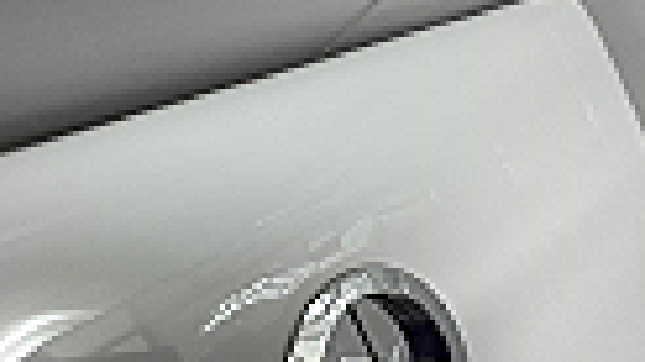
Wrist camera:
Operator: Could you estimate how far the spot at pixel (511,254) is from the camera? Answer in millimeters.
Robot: It's roughly 165 millimeters from the lens.
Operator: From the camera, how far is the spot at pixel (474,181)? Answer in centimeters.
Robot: I'd say 16.7 centimeters.
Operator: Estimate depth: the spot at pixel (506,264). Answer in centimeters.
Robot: It's about 16.2 centimeters away.
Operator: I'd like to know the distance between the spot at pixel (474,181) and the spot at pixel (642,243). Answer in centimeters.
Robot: About 10.4 centimeters apart.
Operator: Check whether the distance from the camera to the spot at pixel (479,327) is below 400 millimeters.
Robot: Yes
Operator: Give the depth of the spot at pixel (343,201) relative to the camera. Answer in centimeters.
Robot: 13.4 centimeters or so.
